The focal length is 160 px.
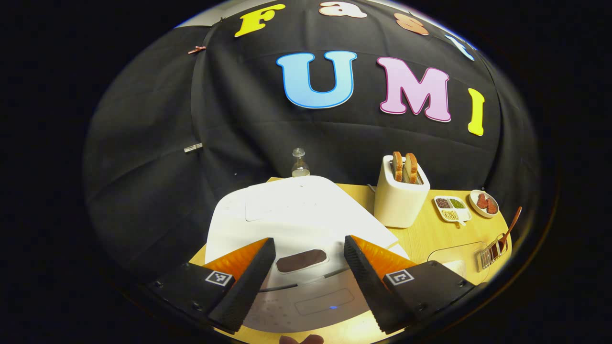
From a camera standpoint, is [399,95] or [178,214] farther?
[178,214]

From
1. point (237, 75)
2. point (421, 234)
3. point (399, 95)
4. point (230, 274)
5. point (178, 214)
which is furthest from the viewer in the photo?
point (178, 214)

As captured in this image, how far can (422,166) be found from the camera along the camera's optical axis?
0.542 m

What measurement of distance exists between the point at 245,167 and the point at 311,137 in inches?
16.05

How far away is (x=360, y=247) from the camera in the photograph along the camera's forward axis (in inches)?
4.66

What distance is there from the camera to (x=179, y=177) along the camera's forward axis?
0.589 meters

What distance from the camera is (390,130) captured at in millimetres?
523

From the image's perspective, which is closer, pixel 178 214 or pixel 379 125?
pixel 379 125

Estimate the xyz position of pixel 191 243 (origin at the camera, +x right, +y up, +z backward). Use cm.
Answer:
(-69.0, -47.3, -63.3)

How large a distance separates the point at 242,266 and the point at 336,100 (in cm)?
61.8

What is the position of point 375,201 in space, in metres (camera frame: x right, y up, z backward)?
(0.226, -0.100, -0.461)

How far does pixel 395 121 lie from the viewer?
0.498 m

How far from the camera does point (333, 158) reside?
0.645m

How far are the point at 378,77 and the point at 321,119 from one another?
31.9 centimetres

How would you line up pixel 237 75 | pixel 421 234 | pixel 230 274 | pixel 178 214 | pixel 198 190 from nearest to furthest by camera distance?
pixel 230 274 < pixel 421 234 < pixel 237 75 < pixel 178 214 < pixel 198 190

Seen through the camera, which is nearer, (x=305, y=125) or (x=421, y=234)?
(x=421, y=234)

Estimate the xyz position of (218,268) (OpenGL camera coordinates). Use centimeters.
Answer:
(-6.3, -7.7, -7.6)

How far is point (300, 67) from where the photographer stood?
1.561 feet

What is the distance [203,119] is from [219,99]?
14.9 cm

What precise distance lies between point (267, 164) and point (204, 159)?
383mm

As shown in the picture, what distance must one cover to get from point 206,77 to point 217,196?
80.9cm

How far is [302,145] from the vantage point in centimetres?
65.0

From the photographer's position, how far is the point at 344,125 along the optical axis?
567mm
